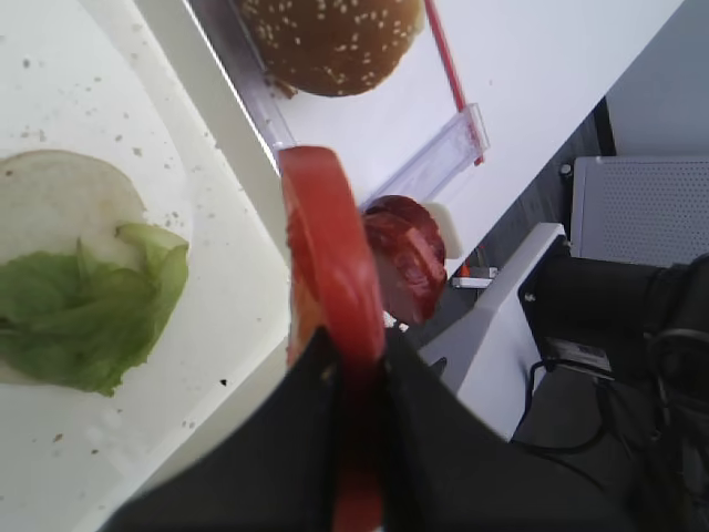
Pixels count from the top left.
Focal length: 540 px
**Where in the image do you see any tomato slices, and how far from the camera (in centimetres)? If it isn't there, say not visible.**
column 334, row 254, 10.4 cm

**camera to the lettuce distance pls
Use a full sentence. If it isn't there, say not visible.**
The camera's distance to the lettuce comes out to 19.0 cm.

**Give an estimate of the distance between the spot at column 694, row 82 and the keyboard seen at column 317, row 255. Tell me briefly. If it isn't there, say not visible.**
not visible

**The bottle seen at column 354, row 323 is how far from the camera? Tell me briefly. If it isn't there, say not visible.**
not visible

